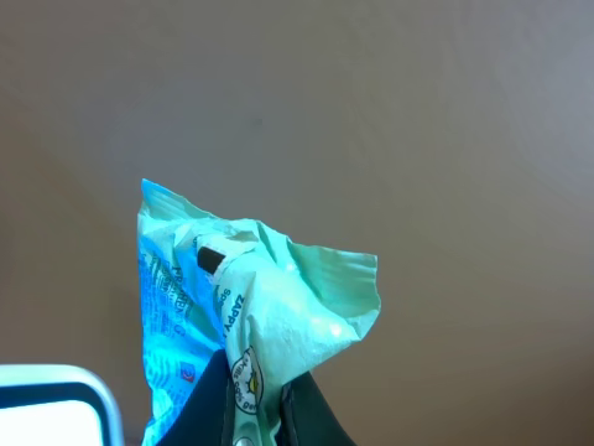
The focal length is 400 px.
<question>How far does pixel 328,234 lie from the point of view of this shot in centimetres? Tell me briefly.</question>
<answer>The camera is separated from pixel 328,234 by 22.2 cm.</answer>
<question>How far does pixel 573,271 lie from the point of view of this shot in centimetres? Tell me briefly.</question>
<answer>The camera is separated from pixel 573,271 by 30.9 cm.</answer>
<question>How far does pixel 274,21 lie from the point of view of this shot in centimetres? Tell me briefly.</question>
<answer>The camera is separated from pixel 274,21 by 16.3 cm.</answer>
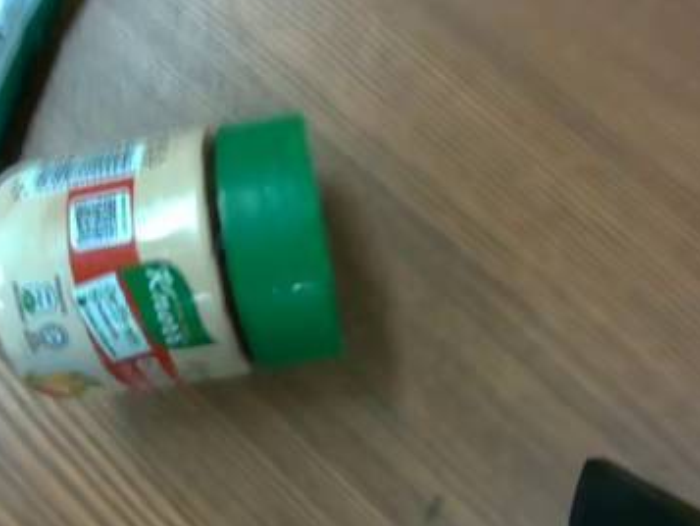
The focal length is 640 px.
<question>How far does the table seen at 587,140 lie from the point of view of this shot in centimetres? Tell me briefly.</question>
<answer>The camera is separated from the table seen at 587,140 by 21.4 cm.</answer>
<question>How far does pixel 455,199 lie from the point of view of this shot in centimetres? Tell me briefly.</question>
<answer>The camera is separated from pixel 455,199 by 21.2 cm.</answer>
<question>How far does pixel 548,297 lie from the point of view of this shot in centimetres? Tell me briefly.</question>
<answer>The camera is separated from pixel 548,297 by 21.1 cm.</answer>
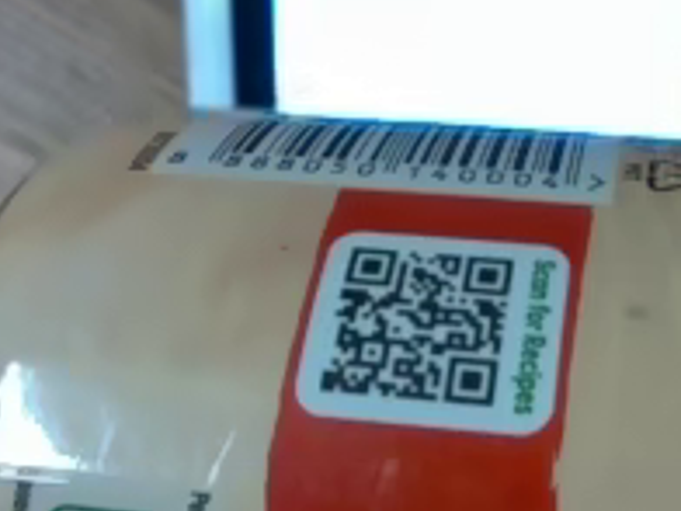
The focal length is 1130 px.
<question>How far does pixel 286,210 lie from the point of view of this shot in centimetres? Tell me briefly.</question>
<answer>The camera is separated from pixel 286,210 by 7.6 cm.</answer>
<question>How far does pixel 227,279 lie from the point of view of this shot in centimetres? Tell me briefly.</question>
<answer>The camera is separated from pixel 227,279 by 7.3 cm.</answer>
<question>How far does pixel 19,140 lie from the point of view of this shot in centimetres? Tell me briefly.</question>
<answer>The camera is separated from pixel 19,140 by 26.1 cm.</answer>
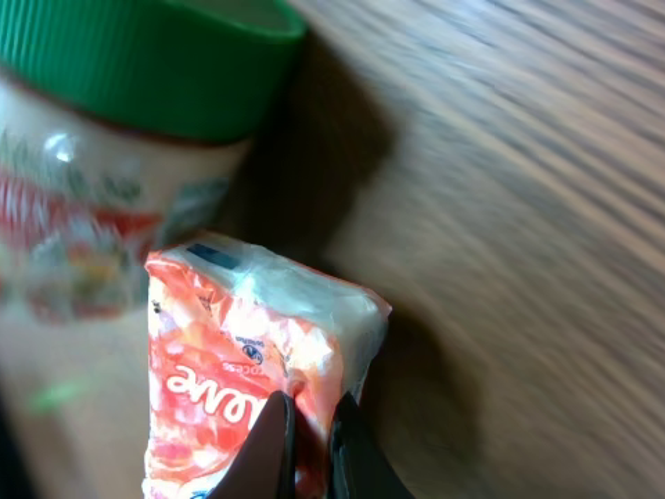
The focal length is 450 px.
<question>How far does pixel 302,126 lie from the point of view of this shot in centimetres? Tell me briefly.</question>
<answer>The camera is separated from pixel 302,126 by 11.5 cm.</answer>
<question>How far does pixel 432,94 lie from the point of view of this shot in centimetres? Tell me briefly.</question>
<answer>The camera is separated from pixel 432,94 by 9.3 cm.</answer>
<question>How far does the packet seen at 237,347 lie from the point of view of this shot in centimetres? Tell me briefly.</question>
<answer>The camera is separated from the packet seen at 237,347 by 8.7 cm.</answer>
